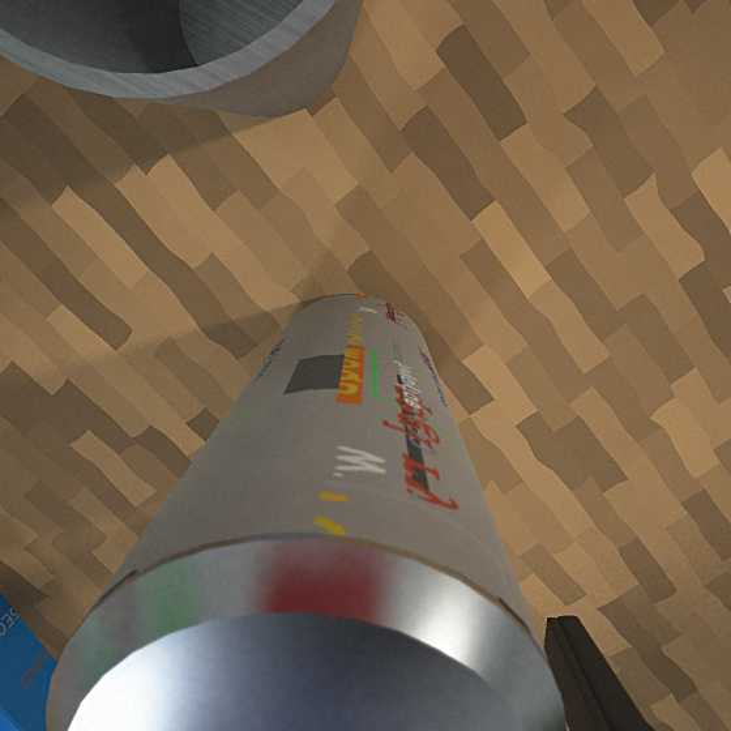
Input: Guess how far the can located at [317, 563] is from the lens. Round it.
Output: 4cm.
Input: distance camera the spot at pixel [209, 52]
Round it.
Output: 14cm.
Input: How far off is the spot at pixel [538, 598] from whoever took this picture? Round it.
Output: 20cm.
